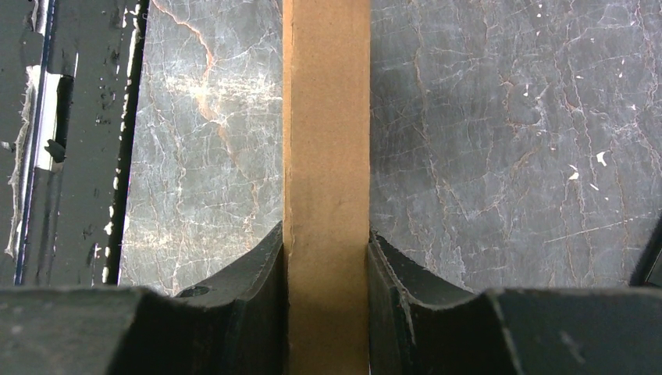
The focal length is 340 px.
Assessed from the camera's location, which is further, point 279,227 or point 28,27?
point 28,27

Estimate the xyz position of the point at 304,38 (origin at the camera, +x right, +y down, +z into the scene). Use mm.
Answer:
(-8, -47, 106)

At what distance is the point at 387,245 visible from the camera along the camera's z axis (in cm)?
11.1

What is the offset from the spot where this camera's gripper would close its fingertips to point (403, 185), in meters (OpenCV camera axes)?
(0.056, -0.019, 0.100)

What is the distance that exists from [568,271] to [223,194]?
0.265 m

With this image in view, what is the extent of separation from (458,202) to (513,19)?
14.4 centimetres

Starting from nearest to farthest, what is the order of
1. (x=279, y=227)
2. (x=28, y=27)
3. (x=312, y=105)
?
1. (x=312, y=105)
2. (x=279, y=227)
3. (x=28, y=27)

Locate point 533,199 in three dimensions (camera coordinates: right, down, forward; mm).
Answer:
(154, 8, 253)

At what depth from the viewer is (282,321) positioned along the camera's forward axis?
0.113 m

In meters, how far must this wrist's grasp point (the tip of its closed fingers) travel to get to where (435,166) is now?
0.133

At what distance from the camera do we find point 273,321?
9.9cm

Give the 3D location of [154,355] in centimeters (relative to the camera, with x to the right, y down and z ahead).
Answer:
(-2.1, 2.0, 3.9)

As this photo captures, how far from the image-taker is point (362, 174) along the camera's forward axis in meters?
0.112

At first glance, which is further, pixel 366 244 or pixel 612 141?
pixel 612 141

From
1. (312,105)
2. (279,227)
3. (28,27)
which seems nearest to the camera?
(312,105)

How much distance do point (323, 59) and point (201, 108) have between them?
0.548 ft

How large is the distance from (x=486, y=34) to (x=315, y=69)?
0.206 meters

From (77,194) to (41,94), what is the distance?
0.250 feet

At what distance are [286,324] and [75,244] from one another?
0.217 meters

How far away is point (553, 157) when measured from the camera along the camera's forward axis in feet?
0.831

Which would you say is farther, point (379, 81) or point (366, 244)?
point (379, 81)

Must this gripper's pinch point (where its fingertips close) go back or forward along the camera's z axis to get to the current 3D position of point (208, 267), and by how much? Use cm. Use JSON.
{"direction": "forward", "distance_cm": 9.6}

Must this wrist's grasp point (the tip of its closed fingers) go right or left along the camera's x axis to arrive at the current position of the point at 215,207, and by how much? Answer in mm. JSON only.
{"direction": "left", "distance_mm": 82}

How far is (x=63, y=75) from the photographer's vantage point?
0.794ft

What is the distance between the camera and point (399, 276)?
85 mm

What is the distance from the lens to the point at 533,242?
25.3 centimetres

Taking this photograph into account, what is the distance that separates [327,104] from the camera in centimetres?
10.8
